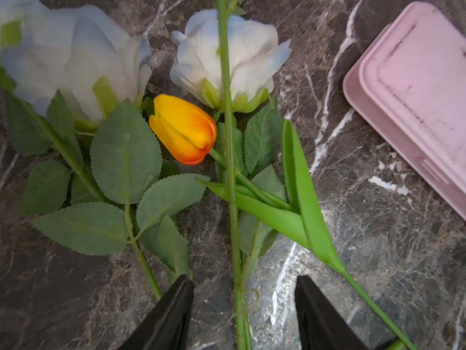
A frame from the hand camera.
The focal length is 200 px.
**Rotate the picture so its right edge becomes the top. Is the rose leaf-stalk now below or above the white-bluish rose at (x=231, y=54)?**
below

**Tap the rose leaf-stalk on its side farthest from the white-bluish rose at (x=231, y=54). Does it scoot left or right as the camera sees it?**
right

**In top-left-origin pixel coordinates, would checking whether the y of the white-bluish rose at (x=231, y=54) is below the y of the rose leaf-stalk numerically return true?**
yes

